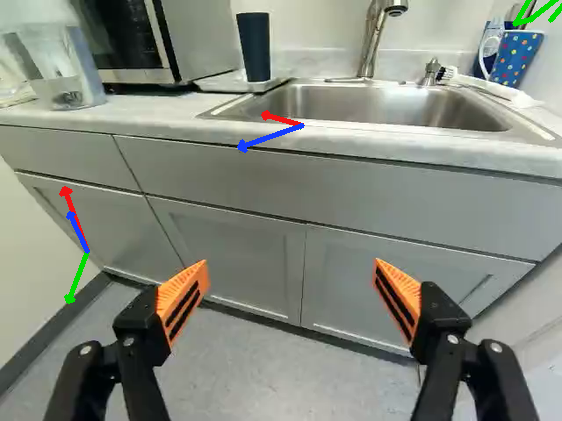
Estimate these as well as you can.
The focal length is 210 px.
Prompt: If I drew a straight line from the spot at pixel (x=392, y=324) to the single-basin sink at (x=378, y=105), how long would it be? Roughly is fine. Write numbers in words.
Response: Sixty-nine centimetres.

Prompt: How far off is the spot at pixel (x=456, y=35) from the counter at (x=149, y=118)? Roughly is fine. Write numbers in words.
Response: Ninety centimetres.

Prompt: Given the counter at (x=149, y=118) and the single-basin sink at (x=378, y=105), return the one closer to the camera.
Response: The counter.

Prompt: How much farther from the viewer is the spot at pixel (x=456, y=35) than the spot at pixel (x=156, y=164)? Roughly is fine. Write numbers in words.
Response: Seventeen centimetres.

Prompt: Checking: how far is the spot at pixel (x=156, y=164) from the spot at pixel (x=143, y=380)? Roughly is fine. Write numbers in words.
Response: Forty-six centimetres.

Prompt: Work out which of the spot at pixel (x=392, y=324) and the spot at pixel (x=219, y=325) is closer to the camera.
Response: The spot at pixel (x=392, y=324).

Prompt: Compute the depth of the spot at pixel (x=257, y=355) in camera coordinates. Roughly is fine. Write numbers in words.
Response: Seventy-nine centimetres.

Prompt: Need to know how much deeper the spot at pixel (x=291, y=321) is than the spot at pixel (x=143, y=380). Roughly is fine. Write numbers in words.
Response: Seventy-two centimetres.

